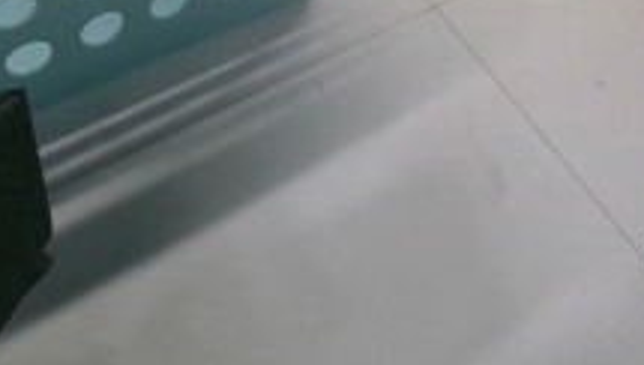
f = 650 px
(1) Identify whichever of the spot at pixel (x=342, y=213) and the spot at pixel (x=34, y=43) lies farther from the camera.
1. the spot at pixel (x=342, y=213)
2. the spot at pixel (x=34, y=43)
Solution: 1. the spot at pixel (x=342, y=213)
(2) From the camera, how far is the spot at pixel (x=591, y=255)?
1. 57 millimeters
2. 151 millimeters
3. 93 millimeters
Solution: 2. 151 millimeters
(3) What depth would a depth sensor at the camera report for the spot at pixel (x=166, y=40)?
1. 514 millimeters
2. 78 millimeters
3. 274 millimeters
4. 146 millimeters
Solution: 4. 146 millimeters
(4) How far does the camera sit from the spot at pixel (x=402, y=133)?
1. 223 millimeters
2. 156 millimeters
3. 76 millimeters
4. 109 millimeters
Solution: 2. 156 millimeters
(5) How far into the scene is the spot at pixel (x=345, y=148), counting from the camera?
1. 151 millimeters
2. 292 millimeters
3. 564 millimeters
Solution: 1. 151 millimeters
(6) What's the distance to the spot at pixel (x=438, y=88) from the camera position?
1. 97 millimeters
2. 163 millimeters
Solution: 2. 163 millimeters
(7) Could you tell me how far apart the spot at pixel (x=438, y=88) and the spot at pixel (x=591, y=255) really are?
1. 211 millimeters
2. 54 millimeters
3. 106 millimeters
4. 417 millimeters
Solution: 2. 54 millimeters
